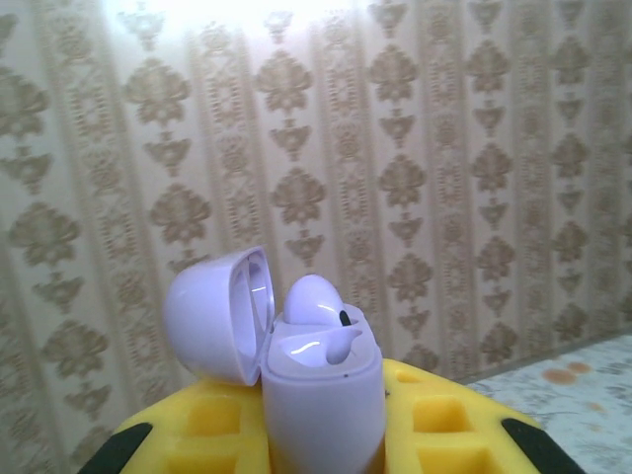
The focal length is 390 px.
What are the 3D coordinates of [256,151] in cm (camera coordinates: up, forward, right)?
(10.2, 45.7, -7.5)

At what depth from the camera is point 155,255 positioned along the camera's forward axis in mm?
445

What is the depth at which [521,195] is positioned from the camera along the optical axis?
0.566 meters

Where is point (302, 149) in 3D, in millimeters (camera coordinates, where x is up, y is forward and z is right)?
(108, 471, -20)

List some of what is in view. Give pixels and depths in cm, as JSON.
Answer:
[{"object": "lilac charging case", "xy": [321, 394], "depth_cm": 5.4}]

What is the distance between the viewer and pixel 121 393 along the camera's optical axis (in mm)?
458

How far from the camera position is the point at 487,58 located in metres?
0.517

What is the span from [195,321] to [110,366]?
47.2cm

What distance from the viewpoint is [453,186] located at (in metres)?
0.533

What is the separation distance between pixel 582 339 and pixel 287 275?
0.521m

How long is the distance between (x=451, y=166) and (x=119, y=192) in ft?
1.376

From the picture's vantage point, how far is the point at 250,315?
0.243 feet

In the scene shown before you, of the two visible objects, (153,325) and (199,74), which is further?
(153,325)

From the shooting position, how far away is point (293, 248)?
48.7cm

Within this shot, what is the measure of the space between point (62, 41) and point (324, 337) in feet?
1.527

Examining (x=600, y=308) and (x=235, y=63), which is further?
(x=600, y=308)

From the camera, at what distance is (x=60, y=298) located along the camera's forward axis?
0.425 metres

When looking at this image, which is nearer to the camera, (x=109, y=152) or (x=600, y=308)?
(x=109, y=152)
